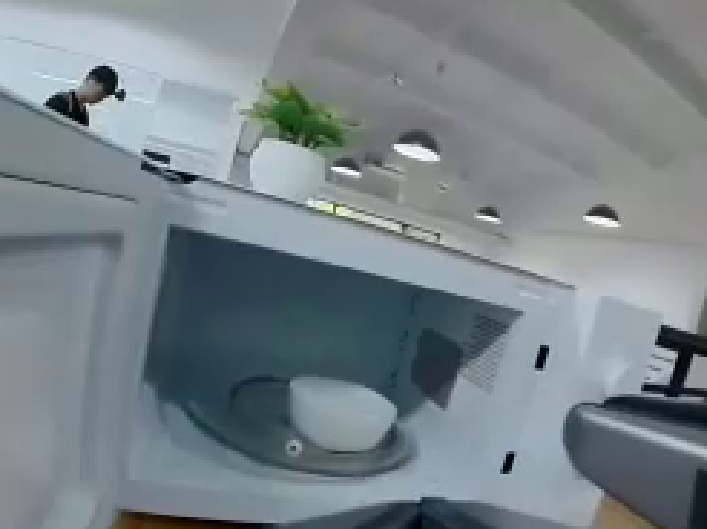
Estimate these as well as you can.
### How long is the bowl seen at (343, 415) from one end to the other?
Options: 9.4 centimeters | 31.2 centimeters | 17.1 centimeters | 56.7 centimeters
9.4 centimeters

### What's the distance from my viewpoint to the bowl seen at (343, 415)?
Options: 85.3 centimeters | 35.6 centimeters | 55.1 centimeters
35.6 centimeters

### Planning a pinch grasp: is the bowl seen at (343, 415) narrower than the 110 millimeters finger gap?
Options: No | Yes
Yes

